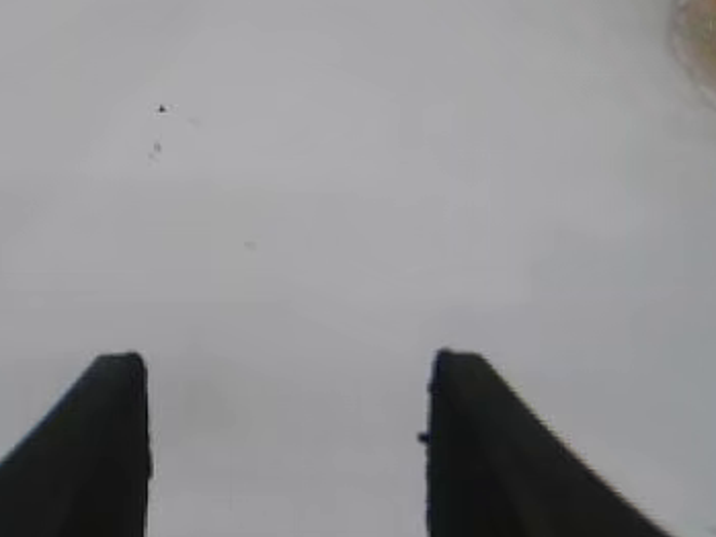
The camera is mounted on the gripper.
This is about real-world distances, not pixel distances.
### The spot at pixel (390, 503) is how far from the spot at pixel (239, 361)? Reply in plain English.
The distance separating the spot at pixel (239, 361) and the spot at pixel (390, 503) is roughly 6.9 cm.

### Is the spot at pixel (481, 468) more in the foreground than the spot at pixel (312, 398)? Return a boolean.
true

### Camera distance of the spot at pixel (1, 296)? Reply in plain English.
In camera coordinates, the spot at pixel (1, 296) has a depth of 36.8 cm.

### How far back from the lens is the spot at pixel (239, 361)? Reply in plain English.
The camera sees the spot at pixel (239, 361) at a depth of 36.0 cm.

### Figure out whether the spot at pixel (7, 136) or the spot at pixel (390, 503) is nearer the camera. Reply in plain English.
Weighing the spot at pixel (390, 503) against the spot at pixel (7, 136) for camera distance, the nearer is the spot at pixel (390, 503).

